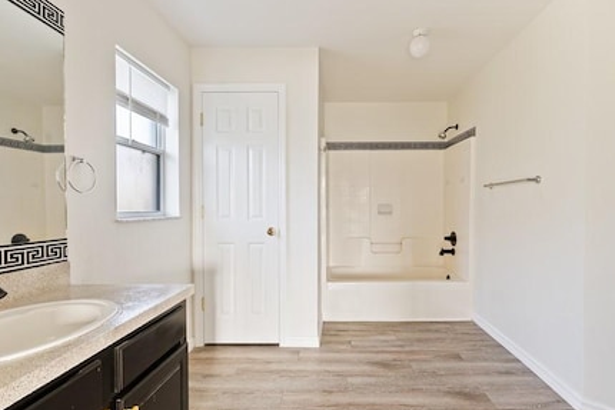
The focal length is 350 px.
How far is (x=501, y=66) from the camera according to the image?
2688 millimetres

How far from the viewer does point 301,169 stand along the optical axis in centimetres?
275

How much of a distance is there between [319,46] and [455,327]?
2.71m

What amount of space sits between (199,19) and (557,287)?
2801 millimetres

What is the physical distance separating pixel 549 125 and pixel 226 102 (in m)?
2.26

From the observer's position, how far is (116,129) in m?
1.87

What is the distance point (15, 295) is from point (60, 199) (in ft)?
1.23

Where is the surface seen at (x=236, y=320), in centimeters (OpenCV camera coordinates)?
(-54, 92, 281)

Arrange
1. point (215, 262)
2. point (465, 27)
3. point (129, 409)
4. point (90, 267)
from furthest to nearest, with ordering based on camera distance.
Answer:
point (215, 262) > point (465, 27) > point (90, 267) > point (129, 409)

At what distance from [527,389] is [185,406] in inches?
76.1

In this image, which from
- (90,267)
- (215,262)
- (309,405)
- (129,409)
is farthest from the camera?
(215,262)

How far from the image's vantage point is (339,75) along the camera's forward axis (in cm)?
330

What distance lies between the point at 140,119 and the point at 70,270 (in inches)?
42.7

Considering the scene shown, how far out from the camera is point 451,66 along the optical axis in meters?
3.03

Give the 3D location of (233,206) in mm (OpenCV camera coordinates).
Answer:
(-562, 11, 2798)

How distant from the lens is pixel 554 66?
201 cm

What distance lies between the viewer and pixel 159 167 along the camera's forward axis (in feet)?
8.25

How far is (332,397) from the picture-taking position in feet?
6.62

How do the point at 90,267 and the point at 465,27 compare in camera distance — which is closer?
the point at 90,267

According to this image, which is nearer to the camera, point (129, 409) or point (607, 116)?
point (129, 409)

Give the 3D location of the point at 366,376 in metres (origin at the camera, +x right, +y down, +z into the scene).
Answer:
(0.40, 1.12, 2.26)

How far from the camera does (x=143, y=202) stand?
2333 mm

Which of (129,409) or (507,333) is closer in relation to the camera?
(129,409)
